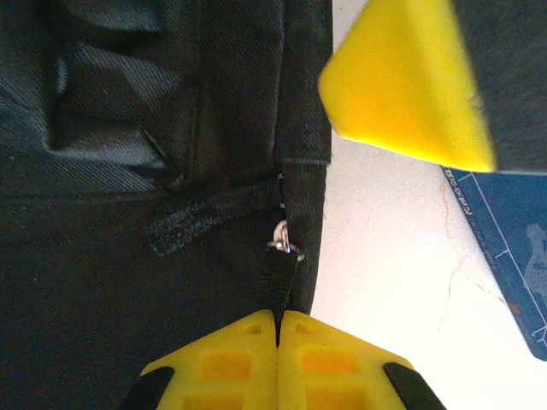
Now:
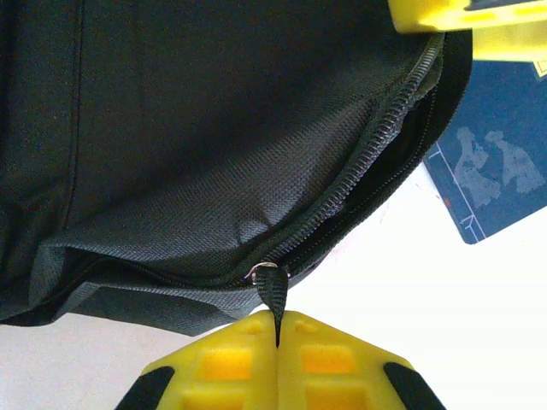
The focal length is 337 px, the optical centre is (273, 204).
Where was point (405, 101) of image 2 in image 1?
moved
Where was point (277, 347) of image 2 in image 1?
on the gripper
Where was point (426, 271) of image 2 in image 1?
[491, 391]
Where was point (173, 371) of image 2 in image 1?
on the gripper
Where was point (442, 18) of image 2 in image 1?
moved
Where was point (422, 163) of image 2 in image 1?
[485, 261]
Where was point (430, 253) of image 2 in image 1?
[495, 368]
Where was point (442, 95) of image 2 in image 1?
moved
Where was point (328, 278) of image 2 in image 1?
hidden
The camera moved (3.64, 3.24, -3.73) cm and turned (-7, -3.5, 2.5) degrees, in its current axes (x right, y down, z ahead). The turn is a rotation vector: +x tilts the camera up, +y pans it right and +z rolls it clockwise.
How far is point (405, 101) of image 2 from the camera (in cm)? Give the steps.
Same point in image 1: it moved, so can't triangulate
Depth ≈ 11.0 cm
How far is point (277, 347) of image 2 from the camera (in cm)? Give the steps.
Same point in image 1: it moves with the camera, so can't triangulate
Depth ≈ 7.0 cm
